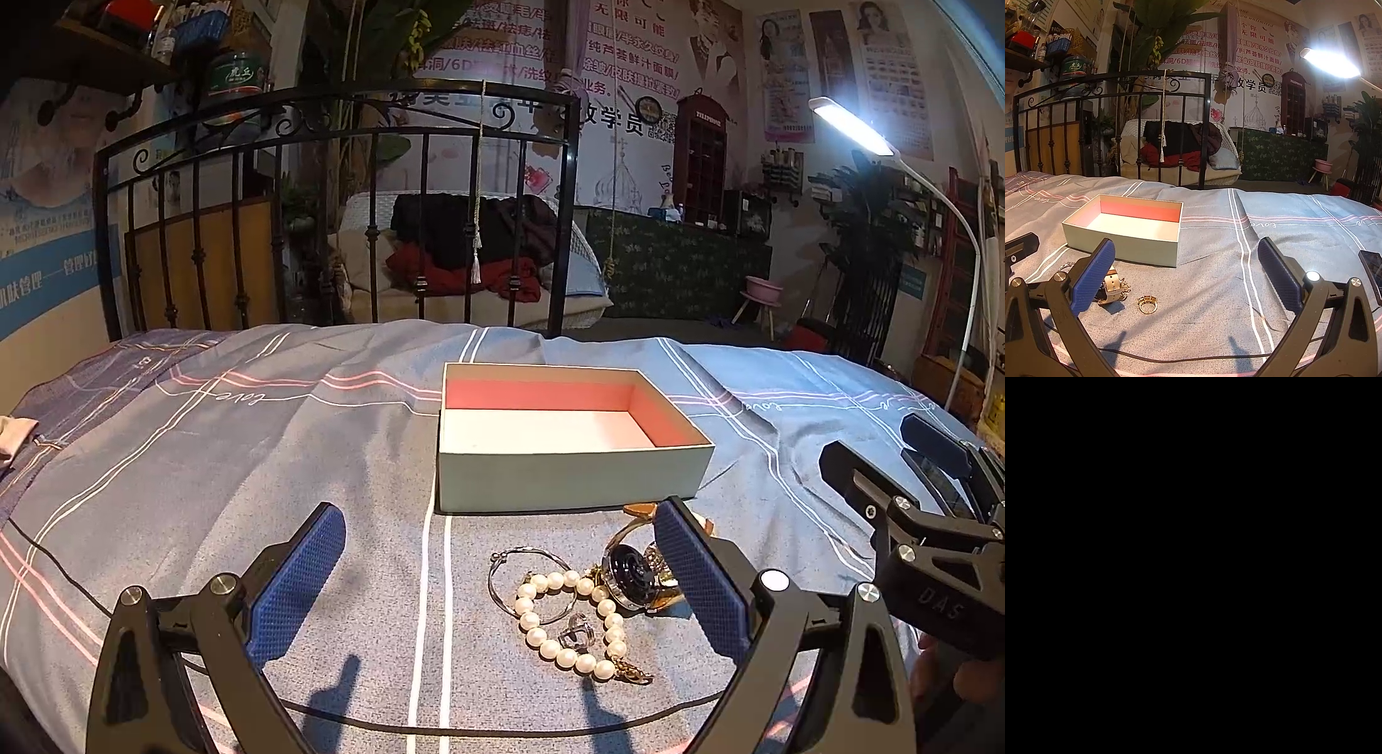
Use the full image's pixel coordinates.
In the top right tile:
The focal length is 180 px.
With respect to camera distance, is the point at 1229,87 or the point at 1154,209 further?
the point at 1229,87

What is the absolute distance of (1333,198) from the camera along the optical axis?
535 millimetres

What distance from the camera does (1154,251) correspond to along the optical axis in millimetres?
243

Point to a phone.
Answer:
[1380,277]

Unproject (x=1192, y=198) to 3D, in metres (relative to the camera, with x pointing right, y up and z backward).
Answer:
(-0.001, -0.030, -0.506)

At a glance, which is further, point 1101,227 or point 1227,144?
point 1227,144

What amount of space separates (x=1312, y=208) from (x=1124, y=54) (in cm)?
238.6

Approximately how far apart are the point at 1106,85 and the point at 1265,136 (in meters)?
2.311

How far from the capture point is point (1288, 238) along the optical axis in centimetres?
30.7

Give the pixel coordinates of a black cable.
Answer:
(1187, 360)

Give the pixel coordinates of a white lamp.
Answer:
[1331, 65]

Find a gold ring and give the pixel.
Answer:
(1148, 303)

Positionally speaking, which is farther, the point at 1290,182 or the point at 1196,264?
the point at 1290,182

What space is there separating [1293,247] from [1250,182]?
216.3cm

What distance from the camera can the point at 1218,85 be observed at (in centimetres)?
238.3

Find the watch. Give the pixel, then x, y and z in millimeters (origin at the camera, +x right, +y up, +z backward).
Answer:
(1110, 287), at (-85, -103, -150)

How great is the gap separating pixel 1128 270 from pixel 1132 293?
4.7 cm

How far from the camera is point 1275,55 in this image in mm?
2284

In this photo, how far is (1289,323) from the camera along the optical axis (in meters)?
0.143

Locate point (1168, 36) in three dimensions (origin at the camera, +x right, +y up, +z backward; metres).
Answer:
(-0.304, 2.049, -1.744)

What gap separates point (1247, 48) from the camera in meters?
2.219

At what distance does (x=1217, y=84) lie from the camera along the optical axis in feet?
7.791
